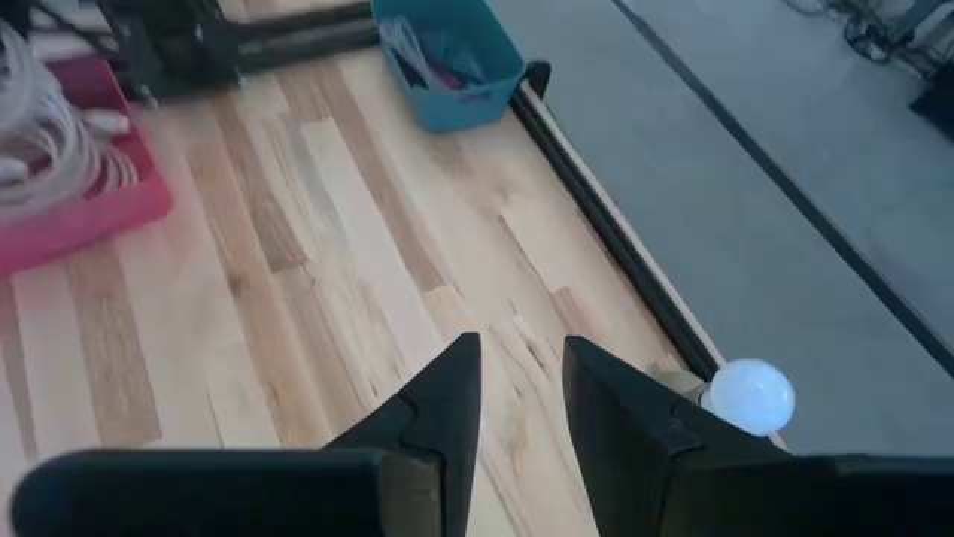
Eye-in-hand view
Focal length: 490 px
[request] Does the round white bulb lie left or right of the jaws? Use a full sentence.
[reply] With respect to the fingers, the round white bulb is located on the right.
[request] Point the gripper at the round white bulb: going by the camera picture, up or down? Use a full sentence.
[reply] In the wrist camera frame, the gripper points at the round white bulb by going down.
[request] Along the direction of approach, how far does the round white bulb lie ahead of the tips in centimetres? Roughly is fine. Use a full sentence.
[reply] Along where the gripper points, the separation between its tips and the round white bulb is 22 cm.
